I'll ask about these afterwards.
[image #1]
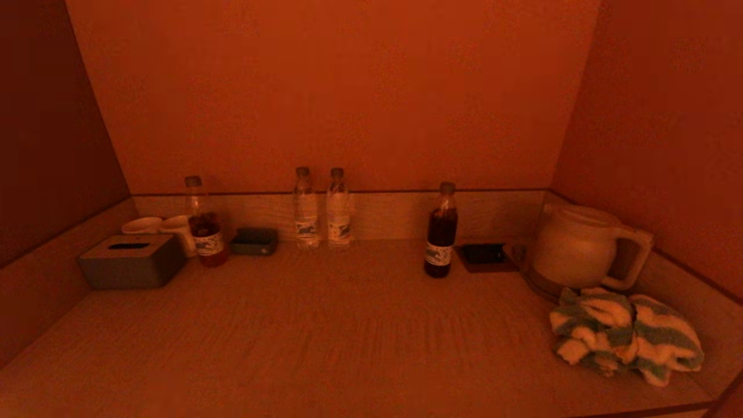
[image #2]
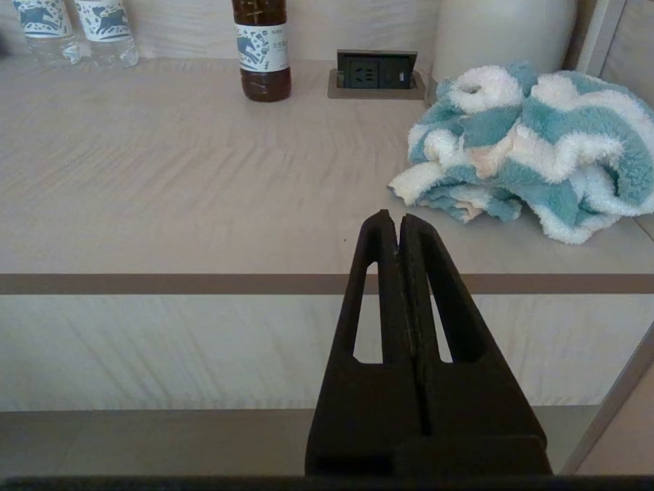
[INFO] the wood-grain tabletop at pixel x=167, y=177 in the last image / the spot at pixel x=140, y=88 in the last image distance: 258 millimeters
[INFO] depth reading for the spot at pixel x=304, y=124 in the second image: 517 millimeters
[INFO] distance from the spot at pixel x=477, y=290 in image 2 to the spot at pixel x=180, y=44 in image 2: 637 millimeters
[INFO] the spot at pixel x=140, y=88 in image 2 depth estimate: 614 millimeters
